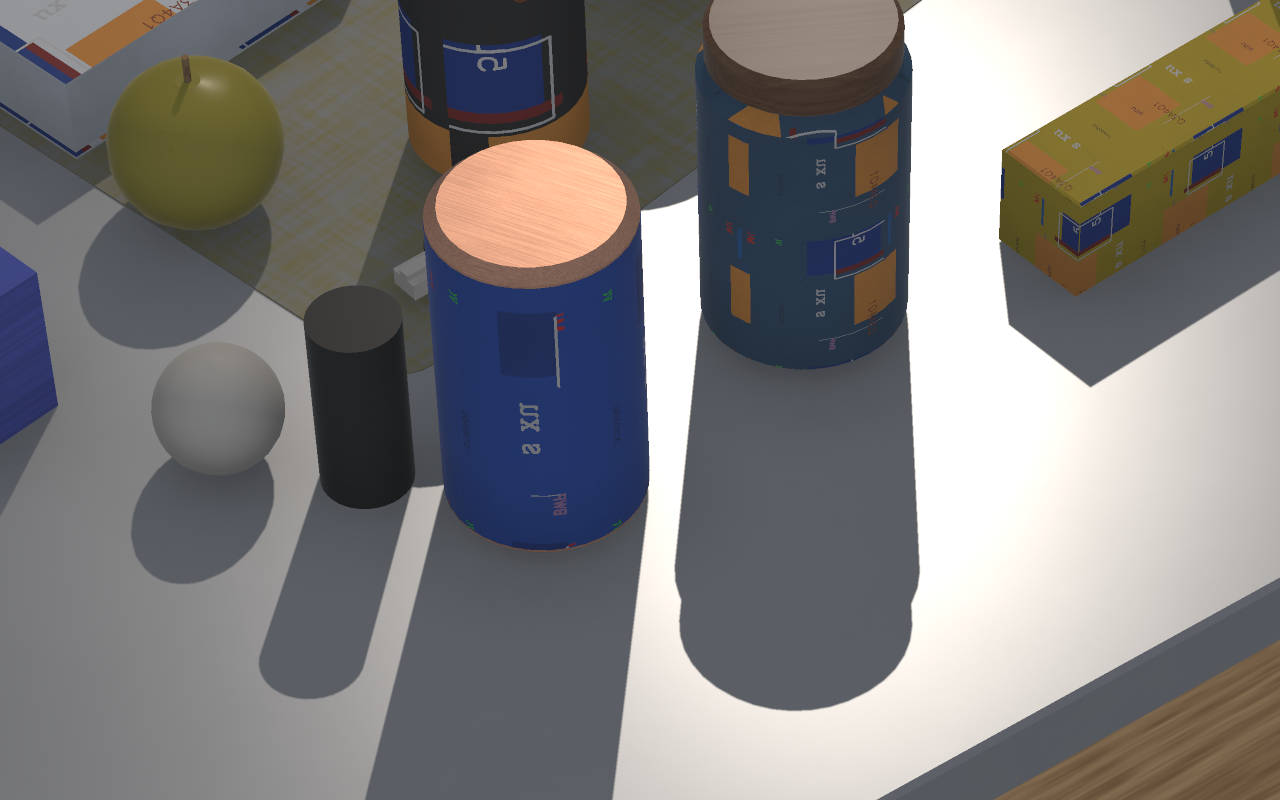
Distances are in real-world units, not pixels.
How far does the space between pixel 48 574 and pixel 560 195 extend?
210 millimetres

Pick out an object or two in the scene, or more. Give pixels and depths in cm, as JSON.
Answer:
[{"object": "cylinder", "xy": [360, 396], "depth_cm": 143.9}, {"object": "can", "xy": [538, 344], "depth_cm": 138.9}]

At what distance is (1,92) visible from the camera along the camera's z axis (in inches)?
63.61

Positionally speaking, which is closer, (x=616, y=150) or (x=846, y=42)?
(x=846, y=42)

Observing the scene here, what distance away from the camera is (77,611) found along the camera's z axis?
1.44 m

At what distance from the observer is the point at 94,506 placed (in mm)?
1478

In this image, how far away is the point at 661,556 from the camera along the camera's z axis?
1.46m

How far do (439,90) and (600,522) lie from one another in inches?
7.24

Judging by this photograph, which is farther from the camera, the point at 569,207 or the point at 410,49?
the point at 410,49

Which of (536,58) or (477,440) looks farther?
(536,58)

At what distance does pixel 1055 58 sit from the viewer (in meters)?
1.62

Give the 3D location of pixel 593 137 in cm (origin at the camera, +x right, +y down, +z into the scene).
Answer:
(-1.6, -9.1, 160.0)

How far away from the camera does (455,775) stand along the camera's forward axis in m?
1.39

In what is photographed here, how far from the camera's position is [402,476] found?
4.828ft

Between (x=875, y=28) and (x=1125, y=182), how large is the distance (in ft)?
0.40

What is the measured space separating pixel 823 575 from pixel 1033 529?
0.07 metres

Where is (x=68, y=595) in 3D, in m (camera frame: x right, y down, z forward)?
(-0.180, 0.061, 1.450)

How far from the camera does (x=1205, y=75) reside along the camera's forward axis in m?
1.55
